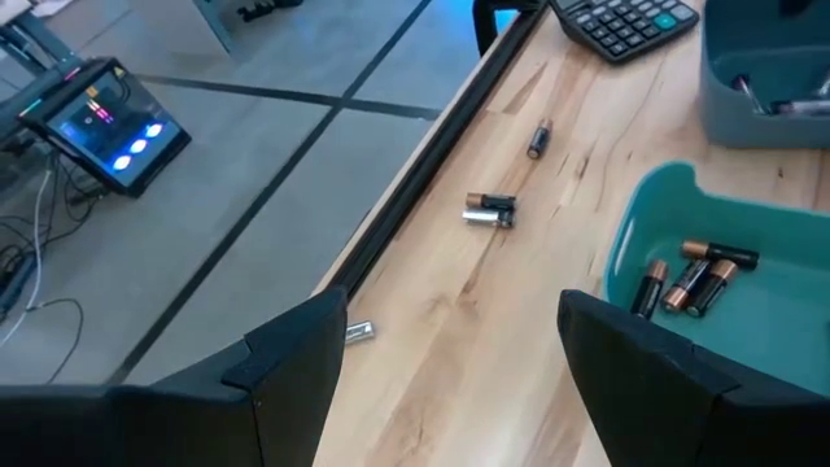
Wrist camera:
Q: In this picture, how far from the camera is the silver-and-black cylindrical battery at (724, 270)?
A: Approximately 0.304m
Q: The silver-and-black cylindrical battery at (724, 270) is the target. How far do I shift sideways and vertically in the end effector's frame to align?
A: Right by 0.213m; down by 0.071m
